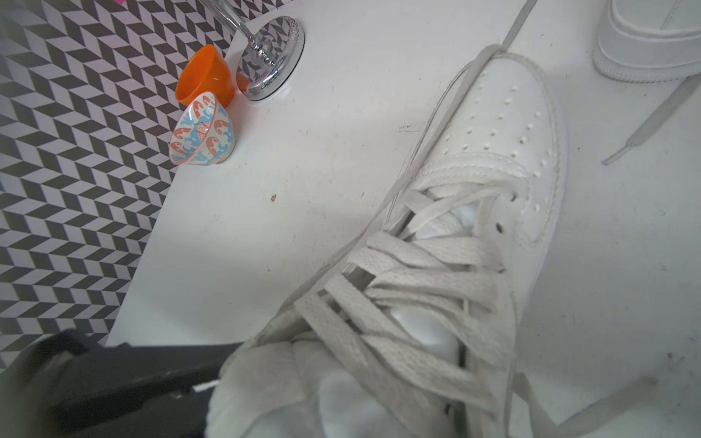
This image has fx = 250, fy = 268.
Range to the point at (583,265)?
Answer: About 158 mm from the camera.
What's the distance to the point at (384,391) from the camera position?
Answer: Around 61 mm.
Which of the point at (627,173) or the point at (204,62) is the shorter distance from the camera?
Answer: the point at (627,173)
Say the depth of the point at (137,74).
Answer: That's 486 mm.
